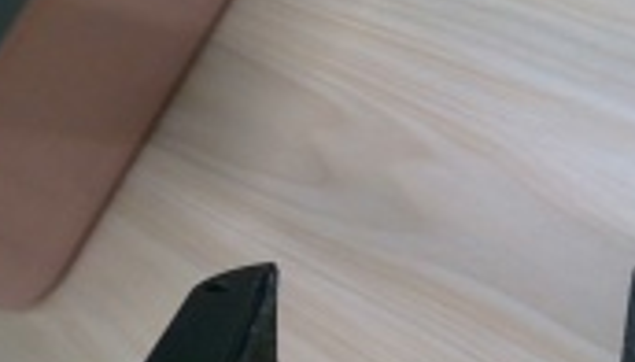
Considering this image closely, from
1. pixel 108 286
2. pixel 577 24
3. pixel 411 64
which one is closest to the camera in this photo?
pixel 577 24

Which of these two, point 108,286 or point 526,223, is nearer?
point 526,223

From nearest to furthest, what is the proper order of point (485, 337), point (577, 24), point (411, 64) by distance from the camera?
point (485, 337) → point (577, 24) → point (411, 64)

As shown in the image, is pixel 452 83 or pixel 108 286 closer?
pixel 452 83

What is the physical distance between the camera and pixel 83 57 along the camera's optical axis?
0.942 ft

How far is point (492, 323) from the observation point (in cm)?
21.9

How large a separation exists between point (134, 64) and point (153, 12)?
0.78 inches

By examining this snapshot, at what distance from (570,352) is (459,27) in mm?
117

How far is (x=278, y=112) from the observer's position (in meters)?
0.296

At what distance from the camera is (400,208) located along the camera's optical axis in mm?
251

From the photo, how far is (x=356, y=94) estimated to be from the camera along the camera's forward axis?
0.280 metres

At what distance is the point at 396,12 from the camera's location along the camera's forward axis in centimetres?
28.6

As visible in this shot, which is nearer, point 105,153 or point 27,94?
point 27,94

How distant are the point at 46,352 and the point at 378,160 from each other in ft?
0.489

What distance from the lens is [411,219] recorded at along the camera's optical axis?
248mm

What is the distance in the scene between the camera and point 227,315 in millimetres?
88

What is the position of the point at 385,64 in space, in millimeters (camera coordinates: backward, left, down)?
(-279, -24, -39)

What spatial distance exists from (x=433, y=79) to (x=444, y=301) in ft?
0.252

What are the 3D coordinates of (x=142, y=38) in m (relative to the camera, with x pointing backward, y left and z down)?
(-0.304, 0.063, -0.051)

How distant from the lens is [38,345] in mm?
310

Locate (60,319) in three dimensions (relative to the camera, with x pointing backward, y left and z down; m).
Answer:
(-0.309, 0.098, 0.053)

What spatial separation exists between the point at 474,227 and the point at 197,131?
12.5cm
